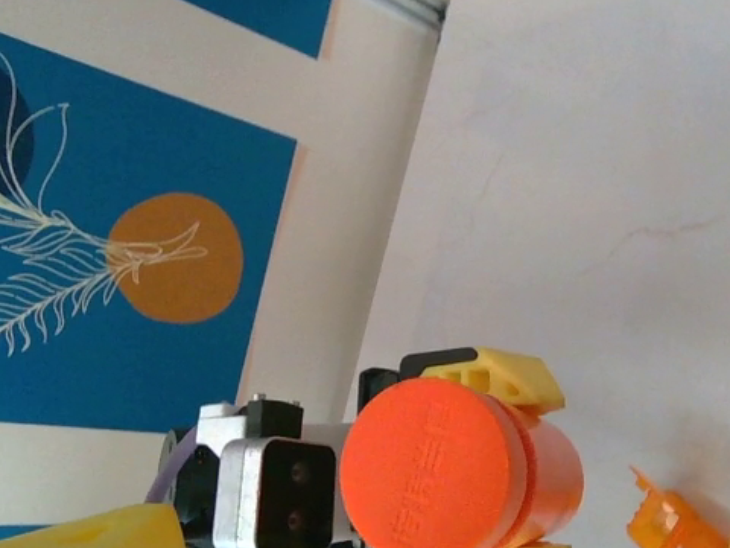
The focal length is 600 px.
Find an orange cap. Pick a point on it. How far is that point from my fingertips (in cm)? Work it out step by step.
Where the fingertips would meet: pixel (455, 535), depth ≈ 9.4 cm
Orange cap: pixel (435, 465), depth ≈ 16.1 cm
Forward = object depth - fingertip depth = 16.1 - 9.4 = 6.7 cm
Right of the fingertips ≈ -0.4 cm
Down from the fingertips ≈ 0.5 cm
Distance = sqrt(forward^2 + right^2 + down^2) = sqrt(6.7^2 + (-0.4)^2 + 0.5^2) = 6.7 cm
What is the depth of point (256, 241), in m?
0.784
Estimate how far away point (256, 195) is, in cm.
77.4
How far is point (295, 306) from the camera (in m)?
0.828
